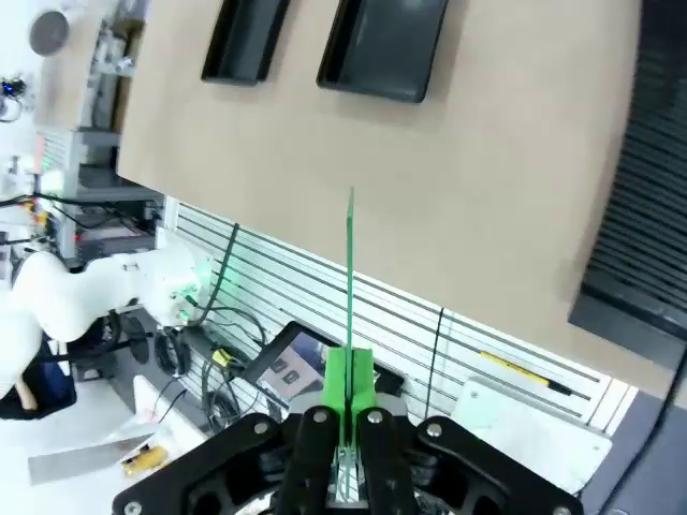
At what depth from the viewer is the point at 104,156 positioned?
210.0cm

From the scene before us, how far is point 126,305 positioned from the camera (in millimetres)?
736

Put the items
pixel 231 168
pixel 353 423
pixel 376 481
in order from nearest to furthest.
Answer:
pixel 376 481 < pixel 353 423 < pixel 231 168

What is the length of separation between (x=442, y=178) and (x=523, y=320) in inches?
6.75

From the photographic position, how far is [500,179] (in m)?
0.358

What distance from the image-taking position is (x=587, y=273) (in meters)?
0.302

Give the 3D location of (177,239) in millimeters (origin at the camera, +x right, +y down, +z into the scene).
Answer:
(-404, -68, 874)

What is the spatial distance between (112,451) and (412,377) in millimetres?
803

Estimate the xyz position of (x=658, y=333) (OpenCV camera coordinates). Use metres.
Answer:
(0.276, 0.057, 0.251)

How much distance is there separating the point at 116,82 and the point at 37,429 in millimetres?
2739

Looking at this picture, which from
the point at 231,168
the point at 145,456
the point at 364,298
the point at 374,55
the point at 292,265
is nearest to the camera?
the point at 374,55

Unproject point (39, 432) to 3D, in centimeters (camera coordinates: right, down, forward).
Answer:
(-249.1, 135.3, 220.8)

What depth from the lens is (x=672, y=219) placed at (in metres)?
0.251

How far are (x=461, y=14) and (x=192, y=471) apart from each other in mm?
457

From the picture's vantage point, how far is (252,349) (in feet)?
2.598

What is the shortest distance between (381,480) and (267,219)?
0.485 meters

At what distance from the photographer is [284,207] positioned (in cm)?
51.5

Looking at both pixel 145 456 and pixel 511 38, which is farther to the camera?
pixel 145 456

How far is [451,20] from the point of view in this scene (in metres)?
0.354

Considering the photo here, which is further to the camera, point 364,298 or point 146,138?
point 146,138

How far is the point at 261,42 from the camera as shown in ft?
1.638

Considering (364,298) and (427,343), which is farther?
(364,298)

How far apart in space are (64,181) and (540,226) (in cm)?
184.0
